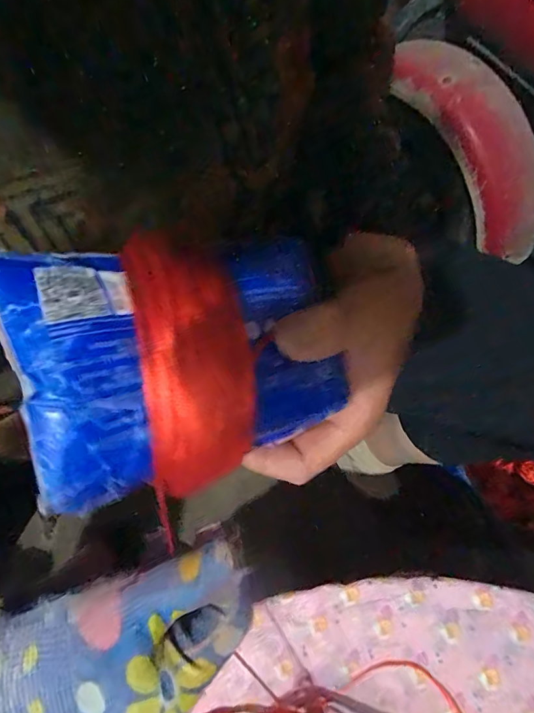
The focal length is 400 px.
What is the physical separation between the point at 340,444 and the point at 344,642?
0.21 metres

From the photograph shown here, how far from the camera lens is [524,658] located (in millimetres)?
289

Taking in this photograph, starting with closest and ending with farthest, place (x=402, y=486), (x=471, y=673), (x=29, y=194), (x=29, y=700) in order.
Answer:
(x=29, y=194)
(x=29, y=700)
(x=471, y=673)
(x=402, y=486)

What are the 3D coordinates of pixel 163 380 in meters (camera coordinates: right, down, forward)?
(-0.033, 0.008, 0.130)

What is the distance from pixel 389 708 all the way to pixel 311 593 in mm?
90

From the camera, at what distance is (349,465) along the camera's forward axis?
2.001ft

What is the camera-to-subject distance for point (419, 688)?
0.29m

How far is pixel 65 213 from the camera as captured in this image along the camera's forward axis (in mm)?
152

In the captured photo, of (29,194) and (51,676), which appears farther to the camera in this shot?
(51,676)

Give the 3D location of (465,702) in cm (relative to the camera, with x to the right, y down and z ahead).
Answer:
(14.2, 24.6, 28.6)

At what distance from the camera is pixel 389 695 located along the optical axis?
0.954ft

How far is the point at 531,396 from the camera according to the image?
2.299 feet

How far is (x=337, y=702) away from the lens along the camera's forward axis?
294 millimetres

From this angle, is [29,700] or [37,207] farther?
[29,700]

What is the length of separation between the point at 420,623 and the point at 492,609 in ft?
0.18

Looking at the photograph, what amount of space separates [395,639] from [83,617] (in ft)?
0.77

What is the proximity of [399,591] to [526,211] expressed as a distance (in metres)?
0.53

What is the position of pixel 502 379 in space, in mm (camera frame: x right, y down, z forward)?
(440, 42, 739)

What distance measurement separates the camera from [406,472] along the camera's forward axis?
0.67 m

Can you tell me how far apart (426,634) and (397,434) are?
0.21 metres

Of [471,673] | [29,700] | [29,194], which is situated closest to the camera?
[29,194]

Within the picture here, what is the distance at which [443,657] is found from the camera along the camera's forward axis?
295 millimetres
